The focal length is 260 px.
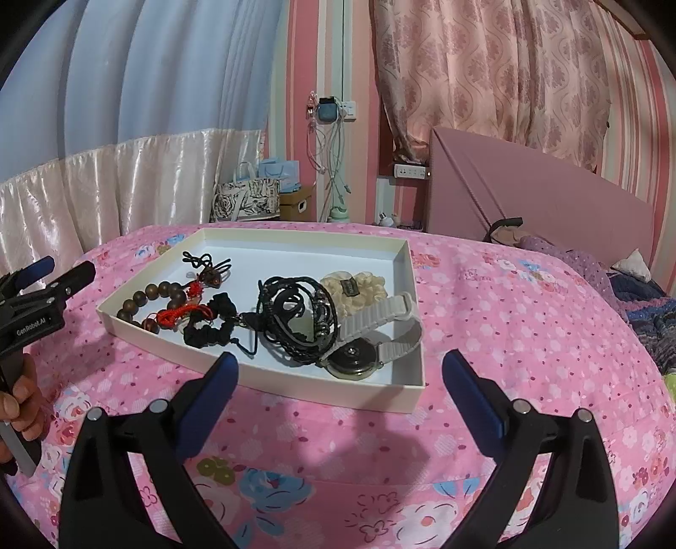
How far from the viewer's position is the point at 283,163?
1.093 meters

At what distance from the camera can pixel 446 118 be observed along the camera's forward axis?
0.925 meters

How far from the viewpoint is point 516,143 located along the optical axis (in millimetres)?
884

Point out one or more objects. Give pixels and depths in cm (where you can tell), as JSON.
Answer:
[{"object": "white-strap watch", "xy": [363, 355], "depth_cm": 19.2}, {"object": "black cord pendant", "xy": [207, 270]}, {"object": "cream scrunchie", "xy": [359, 292], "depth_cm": 26.3}, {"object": "black scrunchie", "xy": [211, 330], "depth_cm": 20.5}, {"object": "shallow white tray", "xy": [296, 241], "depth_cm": 36.6}, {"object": "brown wooden bead bracelet", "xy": [146, 298]}]

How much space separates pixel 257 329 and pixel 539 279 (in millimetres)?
384

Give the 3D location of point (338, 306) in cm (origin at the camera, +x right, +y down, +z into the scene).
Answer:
(0.0, 2.7, 24.1)

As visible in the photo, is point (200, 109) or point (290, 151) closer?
point (200, 109)

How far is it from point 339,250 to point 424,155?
0.950 metres

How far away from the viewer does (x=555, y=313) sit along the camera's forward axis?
9.15 inches

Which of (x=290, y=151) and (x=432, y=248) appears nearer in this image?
(x=432, y=248)

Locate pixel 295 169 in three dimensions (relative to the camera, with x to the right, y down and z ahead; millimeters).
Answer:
(-199, -506, 1131)

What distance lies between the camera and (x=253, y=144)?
1.087 m

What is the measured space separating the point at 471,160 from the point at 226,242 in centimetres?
103.6

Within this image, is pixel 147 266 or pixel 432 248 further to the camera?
pixel 432 248

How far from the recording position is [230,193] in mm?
795

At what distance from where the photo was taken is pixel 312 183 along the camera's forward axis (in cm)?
118.6

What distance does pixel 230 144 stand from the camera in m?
0.817

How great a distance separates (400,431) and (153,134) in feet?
2.512
